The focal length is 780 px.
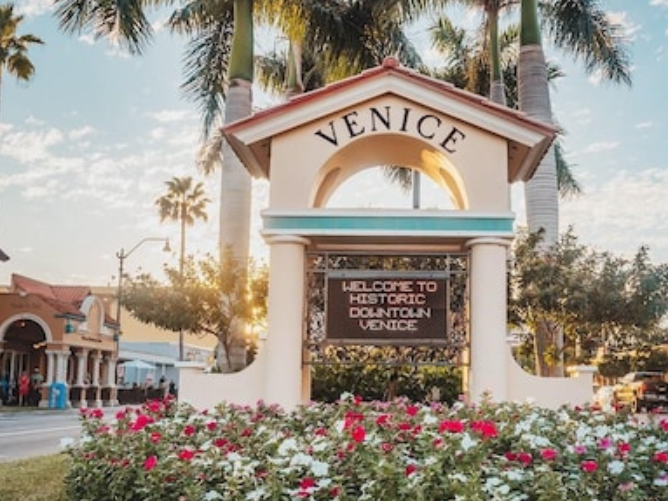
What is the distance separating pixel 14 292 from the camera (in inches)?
1514

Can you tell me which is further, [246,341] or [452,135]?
[246,341]

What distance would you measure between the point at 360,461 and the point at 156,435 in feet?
6.56

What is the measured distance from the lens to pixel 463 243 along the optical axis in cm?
944

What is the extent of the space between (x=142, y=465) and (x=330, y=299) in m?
3.89

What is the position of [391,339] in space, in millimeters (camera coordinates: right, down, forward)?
(686, 1055, 9180)

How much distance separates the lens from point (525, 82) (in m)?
16.3

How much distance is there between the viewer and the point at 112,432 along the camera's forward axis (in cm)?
726

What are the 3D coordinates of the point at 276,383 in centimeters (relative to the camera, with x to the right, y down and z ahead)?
(-67, 156, 923)

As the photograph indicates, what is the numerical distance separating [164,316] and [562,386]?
27.3ft

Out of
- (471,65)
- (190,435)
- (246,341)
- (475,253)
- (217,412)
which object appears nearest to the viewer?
(190,435)

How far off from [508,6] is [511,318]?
9.78m

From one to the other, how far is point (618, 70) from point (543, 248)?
6.61 metres

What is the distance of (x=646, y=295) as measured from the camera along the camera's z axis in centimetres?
1681

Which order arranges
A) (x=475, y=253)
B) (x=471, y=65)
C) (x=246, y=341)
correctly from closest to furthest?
(x=475, y=253)
(x=246, y=341)
(x=471, y=65)

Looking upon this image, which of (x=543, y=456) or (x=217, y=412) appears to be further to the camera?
(x=217, y=412)

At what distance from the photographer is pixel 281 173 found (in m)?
9.66

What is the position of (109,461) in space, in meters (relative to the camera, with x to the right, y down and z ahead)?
(-1.74, 1.64, 6.17)

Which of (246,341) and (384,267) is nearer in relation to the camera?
(384,267)

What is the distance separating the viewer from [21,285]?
40128mm

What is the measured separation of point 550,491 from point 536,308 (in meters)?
10.9

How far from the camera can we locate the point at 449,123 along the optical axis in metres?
9.59

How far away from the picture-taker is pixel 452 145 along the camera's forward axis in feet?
31.4
